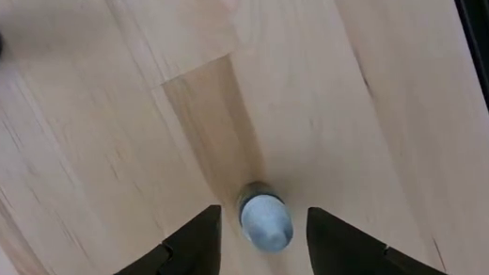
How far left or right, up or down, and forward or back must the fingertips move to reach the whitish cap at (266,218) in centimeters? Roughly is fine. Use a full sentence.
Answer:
In the tool frame, the whitish cap at (266,218) is offset from the fingertips by 0 centimetres left, 1 centimetre up and 1 centimetre back.
